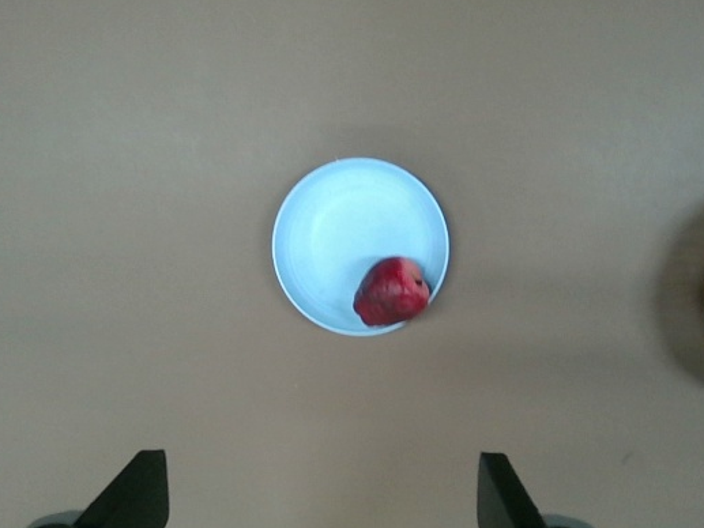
[INFO] gripper move toward the apple: 4.9 centimeters to the right, 2.2 centimeters up, 39.5 centimeters forward
